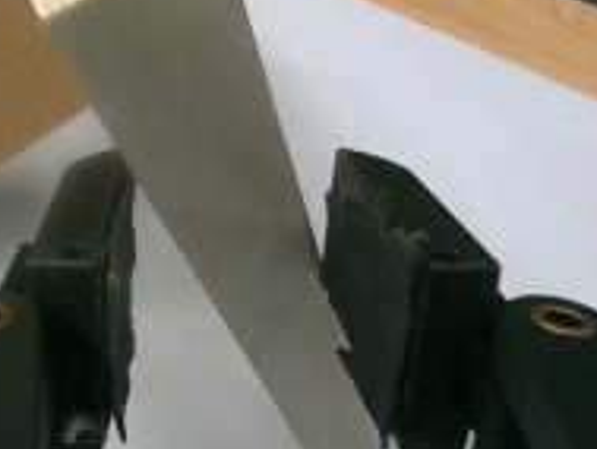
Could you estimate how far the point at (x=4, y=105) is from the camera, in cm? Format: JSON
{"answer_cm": 21.1}

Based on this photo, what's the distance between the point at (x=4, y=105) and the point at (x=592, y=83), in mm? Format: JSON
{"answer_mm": 301}

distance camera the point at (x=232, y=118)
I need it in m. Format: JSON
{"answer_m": 0.082}

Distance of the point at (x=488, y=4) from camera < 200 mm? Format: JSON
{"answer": false}

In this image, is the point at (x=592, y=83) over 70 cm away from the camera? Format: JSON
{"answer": false}

